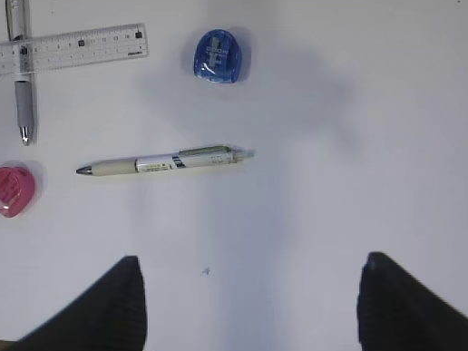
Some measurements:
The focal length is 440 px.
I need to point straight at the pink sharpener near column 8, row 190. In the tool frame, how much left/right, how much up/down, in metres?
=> 0.198 to the left, 0.096 down
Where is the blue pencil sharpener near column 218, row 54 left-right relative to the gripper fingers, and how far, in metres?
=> 0.019 to the left
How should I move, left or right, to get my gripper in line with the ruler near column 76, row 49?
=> left
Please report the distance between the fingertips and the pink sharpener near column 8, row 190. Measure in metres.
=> 0.329
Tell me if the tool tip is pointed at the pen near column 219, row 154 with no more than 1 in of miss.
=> no
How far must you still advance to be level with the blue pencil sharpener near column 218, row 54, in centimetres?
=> 26.3
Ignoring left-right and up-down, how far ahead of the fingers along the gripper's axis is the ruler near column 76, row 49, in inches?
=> 11.9
